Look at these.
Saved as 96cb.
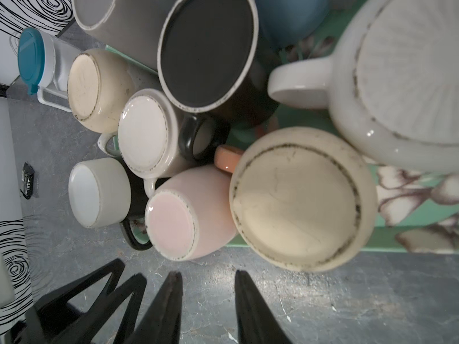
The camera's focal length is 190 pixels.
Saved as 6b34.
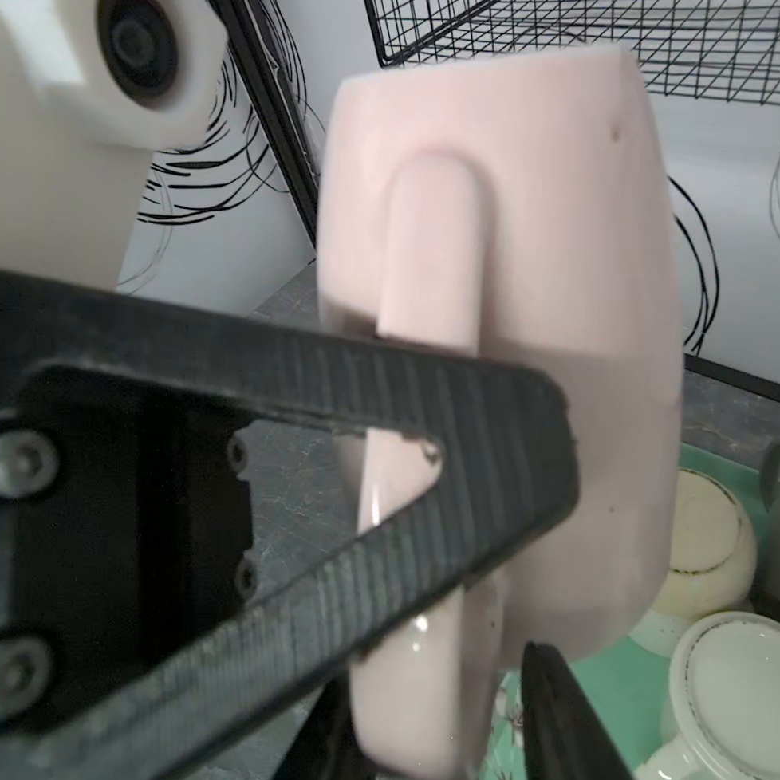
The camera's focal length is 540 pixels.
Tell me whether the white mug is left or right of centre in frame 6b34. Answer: Right.
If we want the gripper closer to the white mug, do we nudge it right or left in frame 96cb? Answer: Left.
